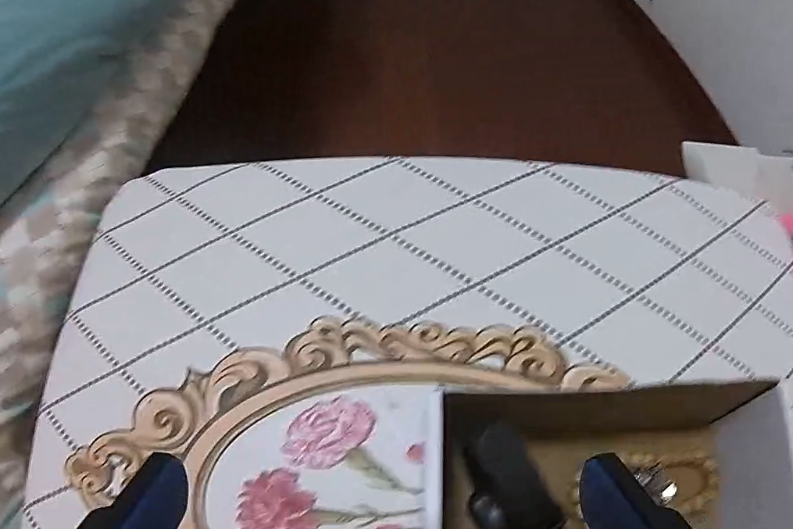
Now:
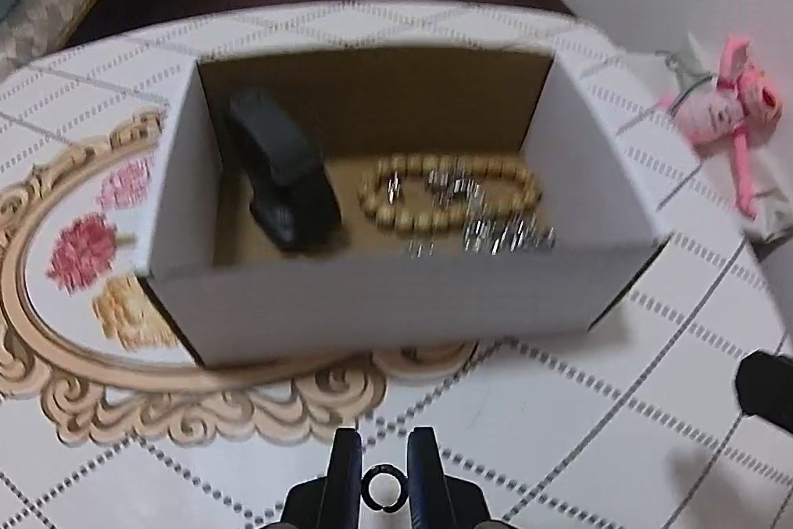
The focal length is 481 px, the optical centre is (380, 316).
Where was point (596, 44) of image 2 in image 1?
[775, 238]
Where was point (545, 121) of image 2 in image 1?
[745, 429]
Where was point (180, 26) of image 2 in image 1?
[340, 171]
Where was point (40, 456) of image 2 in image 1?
out of view
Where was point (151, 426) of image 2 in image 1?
out of view
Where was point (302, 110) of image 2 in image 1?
[536, 421]
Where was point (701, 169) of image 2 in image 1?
out of view
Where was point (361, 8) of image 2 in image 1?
[555, 177]
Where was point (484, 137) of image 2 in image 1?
[684, 425]
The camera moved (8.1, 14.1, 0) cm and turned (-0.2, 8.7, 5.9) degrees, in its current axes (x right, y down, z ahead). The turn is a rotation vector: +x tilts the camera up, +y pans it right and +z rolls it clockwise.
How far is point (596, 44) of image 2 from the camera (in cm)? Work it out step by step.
Match in image 1: (775, 238)
Lens distortion: too large to triangulate
Depth by eye ≈ 33.9 cm
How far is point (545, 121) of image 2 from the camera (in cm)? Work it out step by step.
Match in image 1: (745, 429)
Lens distortion: too large to triangulate
Depth by eye ≈ 22.3 cm
